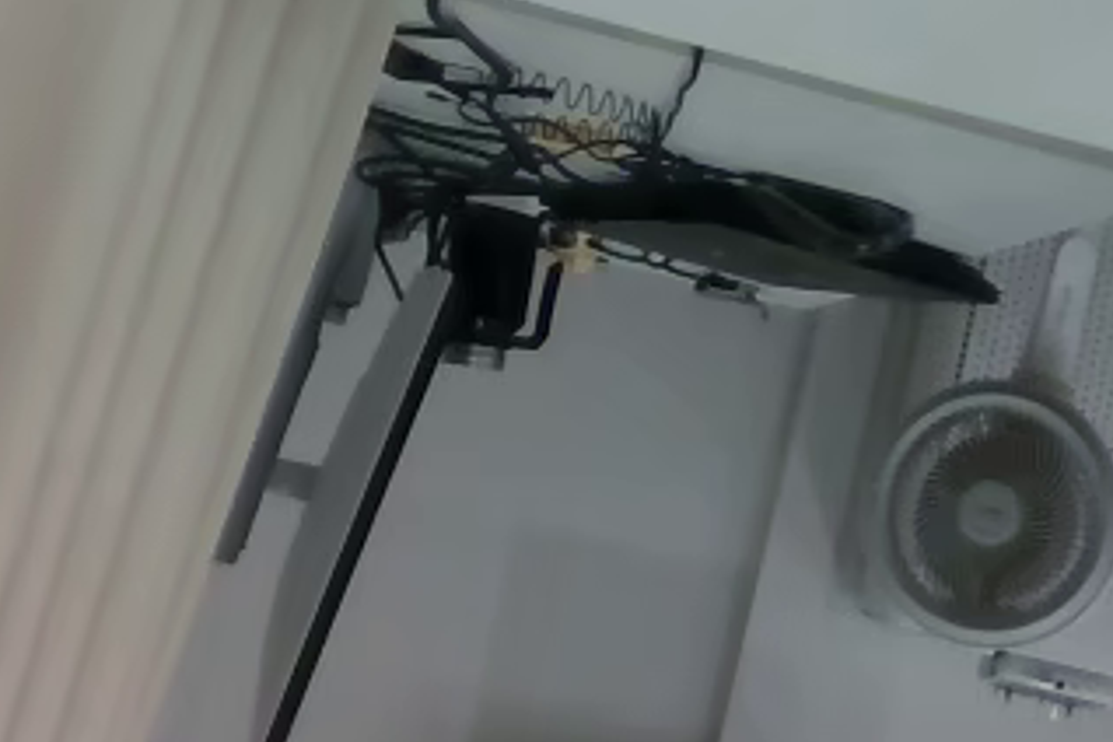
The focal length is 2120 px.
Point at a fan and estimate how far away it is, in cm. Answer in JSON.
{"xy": [999, 519], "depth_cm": 113.9}
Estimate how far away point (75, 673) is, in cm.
55.8
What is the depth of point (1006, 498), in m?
1.14
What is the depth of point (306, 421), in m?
1.21
